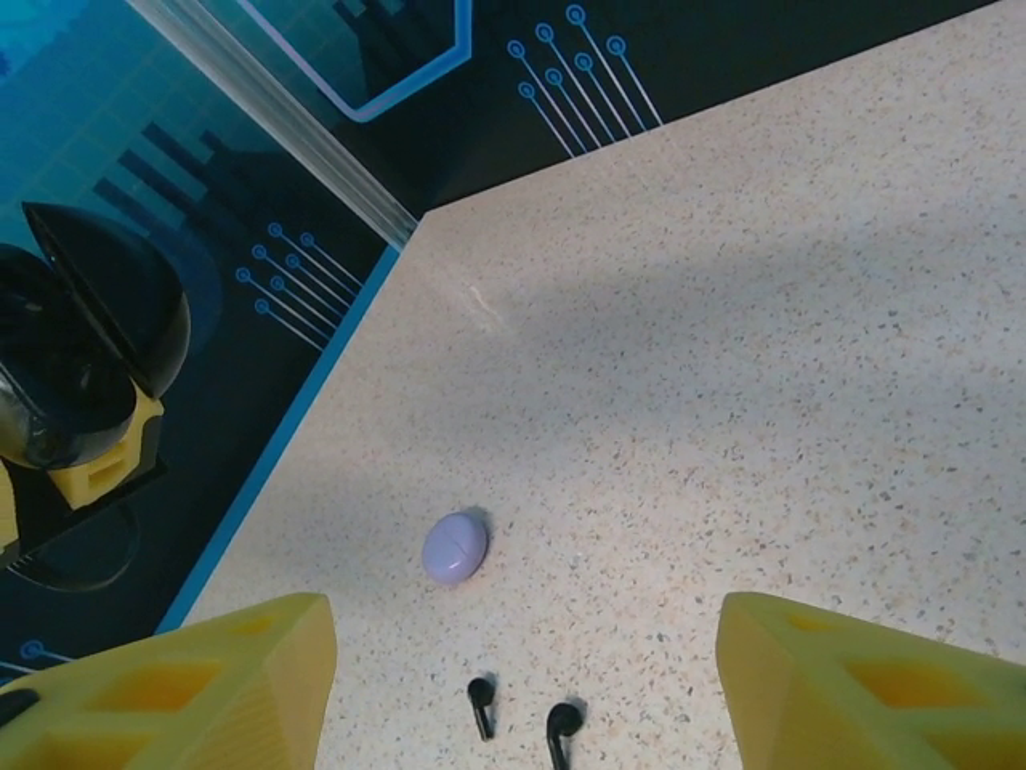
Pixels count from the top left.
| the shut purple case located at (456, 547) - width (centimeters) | 4.8 |
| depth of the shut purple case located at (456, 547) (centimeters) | 41.2 |
